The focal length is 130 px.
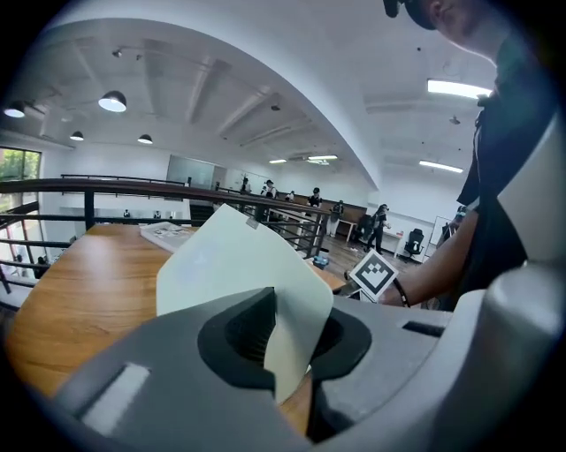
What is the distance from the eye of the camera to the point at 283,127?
13.398 feet

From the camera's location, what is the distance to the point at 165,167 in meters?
4.793

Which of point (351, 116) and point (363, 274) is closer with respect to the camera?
point (363, 274)

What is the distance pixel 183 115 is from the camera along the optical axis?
368.9cm

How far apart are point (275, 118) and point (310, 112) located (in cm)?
326.9

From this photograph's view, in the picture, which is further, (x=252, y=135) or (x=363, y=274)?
(x=252, y=135)

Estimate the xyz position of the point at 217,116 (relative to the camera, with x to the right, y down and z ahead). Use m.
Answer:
(-2.434, -4.080, 4.067)

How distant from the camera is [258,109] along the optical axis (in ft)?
10.924

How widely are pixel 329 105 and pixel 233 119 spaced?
408.2 centimetres

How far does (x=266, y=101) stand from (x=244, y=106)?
836mm

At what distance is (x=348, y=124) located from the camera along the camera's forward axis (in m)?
1.742

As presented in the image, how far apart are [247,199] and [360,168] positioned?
283.8cm

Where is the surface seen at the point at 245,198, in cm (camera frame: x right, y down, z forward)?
(-29.7, -19.9, 108.4)

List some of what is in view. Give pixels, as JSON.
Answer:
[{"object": "cover", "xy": [238, 264]}]

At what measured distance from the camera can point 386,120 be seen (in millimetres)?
2137

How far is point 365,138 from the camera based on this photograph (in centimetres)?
237.5

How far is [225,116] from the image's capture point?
406.6cm
